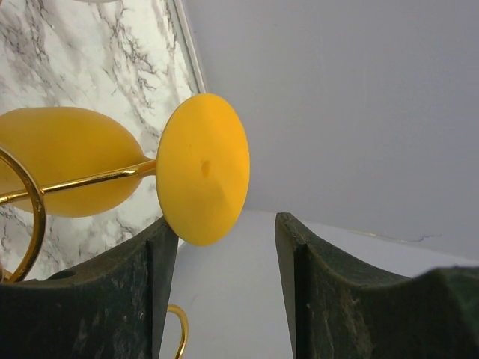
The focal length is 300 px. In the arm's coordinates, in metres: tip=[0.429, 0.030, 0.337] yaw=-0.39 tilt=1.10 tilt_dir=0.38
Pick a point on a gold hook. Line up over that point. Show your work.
Gold hook: at (34, 191)
Going straight down, the gripper lands at: (221, 215)
Offset right in the picture ≈ -0.073 m
Offset up in the picture ≈ 0.025 m
Picture right, in the arm's axes = (cos(yaw), sin(yaw)) = (cos(-0.39), sin(-0.39)) = (0.925, -0.380)
Picture up, in the arm's axes = (-sin(yaw), cos(yaw)) = (0.380, 0.925)
Move = offset right · picture right + offset up · picture up = -0.073 · (0.925, -0.380) + 0.025 · (0.380, 0.925) = (-0.058, 0.051) m
Goal = tip + move = (0.429, 0.030) + (-0.058, 0.051) = (0.371, 0.081) m
Distance to move = √((-0.058)² + 0.051²) = 0.077 m
Lined up before moving (within 0.02 m)? 0.077 ≥ 0.02, so no
